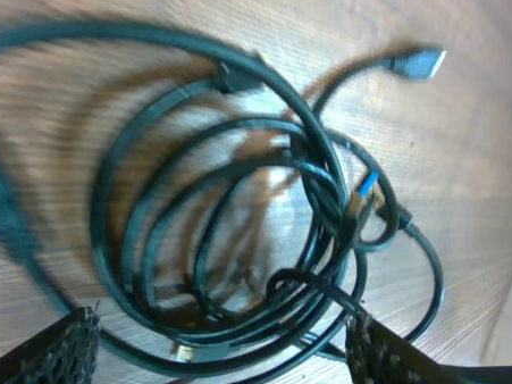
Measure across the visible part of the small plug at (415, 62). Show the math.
Actual size: about 1.9 cm
Edge pixels: (415, 49), (415, 78)
Apparent size = 78 - 49 = 29 px
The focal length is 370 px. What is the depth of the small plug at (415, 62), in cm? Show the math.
Distance = focal length * actual size / apparent size = 370 * 1.9 / 29 = 24.2 cm
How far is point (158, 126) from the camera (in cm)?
13.6
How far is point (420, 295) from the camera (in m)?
0.399
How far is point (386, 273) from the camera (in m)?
0.318
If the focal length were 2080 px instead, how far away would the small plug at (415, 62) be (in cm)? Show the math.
Distance = focal length * actual size / apparent size = 2080 * 1.9 / 29 = 136.3 cm
